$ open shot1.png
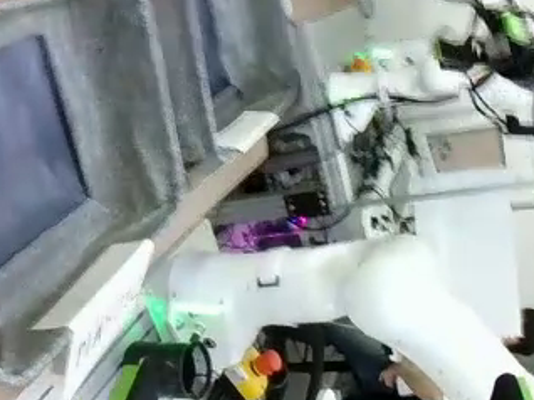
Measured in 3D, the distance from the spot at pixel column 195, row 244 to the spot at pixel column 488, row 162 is 195.8 centimeters.
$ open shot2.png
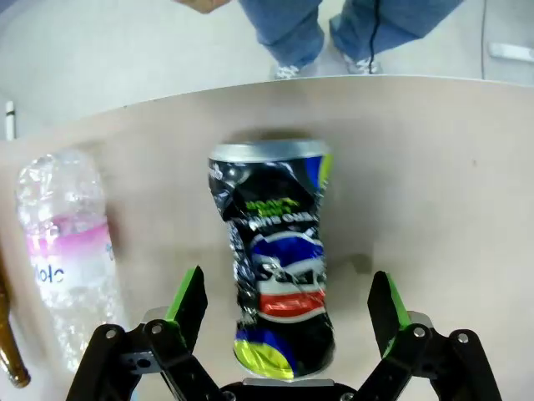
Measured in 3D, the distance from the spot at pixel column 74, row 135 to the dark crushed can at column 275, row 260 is 14.9 centimeters.
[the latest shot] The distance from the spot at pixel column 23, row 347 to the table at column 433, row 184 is 38.7 centimeters.
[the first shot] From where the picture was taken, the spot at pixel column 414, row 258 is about 79.5 centimeters away.
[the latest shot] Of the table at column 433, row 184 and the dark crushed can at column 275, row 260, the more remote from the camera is the table.
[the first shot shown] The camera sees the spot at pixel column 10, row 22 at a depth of 45.2 centimeters.
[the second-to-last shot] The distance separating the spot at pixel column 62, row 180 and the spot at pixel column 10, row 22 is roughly 15.2 centimeters.
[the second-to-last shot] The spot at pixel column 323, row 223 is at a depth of 205.0 centimeters.
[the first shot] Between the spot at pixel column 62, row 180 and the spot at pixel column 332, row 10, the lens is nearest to the spot at pixel column 62, row 180.
